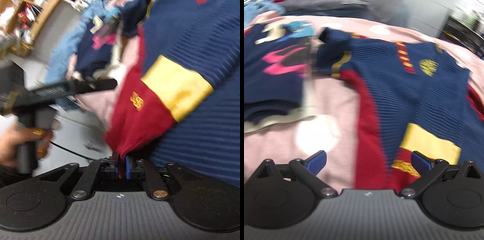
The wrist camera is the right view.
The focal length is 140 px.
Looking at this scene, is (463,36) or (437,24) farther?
(437,24)

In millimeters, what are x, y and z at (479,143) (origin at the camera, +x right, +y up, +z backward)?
(246, -51, -211)

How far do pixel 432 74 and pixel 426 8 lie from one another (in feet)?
4.188

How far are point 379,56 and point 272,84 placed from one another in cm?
26.1

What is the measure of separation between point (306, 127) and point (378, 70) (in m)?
0.196

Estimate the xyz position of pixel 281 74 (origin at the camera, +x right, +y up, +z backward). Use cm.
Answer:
(-14.1, 7.6, -19.2)

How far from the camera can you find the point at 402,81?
0.931 ft

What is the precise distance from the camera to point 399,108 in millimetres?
242

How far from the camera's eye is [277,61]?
19.8 centimetres

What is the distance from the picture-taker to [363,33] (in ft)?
1.470

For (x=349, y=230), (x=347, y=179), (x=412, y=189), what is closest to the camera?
(x=349, y=230)

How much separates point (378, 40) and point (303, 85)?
0.278 m

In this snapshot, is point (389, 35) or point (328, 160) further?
point (389, 35)

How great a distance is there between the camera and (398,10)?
740 millimetres

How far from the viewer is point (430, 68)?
0.344 meters

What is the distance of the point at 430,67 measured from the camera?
345mm

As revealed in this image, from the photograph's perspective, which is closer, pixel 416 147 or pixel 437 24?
pixel 416 147

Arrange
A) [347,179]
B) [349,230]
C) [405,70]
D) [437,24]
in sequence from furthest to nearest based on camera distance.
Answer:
[437,24], [405,70], [347,179], [349,230]

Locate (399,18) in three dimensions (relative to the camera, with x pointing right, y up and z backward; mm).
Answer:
(262, 771, -801)

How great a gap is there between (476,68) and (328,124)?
59.5cm

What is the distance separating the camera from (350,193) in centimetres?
6.0

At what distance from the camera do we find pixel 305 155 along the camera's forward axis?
18.8 centimetres

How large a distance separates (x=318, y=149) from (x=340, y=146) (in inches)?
1.35
